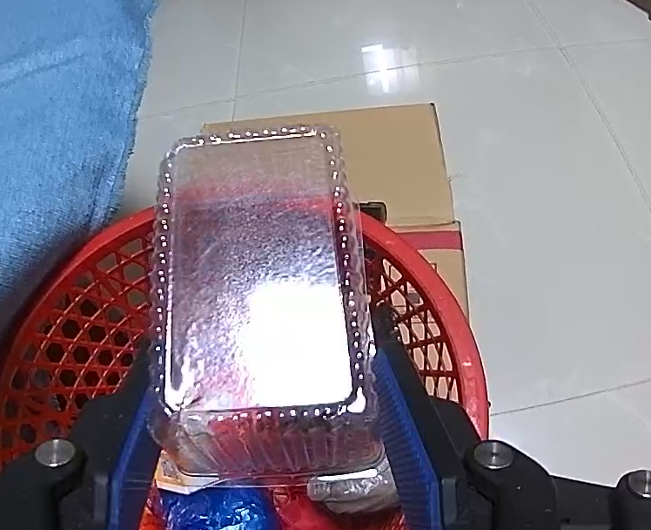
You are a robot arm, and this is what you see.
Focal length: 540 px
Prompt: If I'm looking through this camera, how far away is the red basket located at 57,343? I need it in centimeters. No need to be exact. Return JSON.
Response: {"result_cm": 26}

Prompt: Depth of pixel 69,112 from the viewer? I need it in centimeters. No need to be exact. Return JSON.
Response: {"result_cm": 27}

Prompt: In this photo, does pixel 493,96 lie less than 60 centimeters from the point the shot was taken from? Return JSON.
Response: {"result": false}

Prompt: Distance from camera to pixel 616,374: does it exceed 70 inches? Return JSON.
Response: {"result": false}

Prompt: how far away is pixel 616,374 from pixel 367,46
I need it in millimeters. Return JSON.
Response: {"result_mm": 915}

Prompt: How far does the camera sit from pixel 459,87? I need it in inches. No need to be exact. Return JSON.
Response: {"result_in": 42}

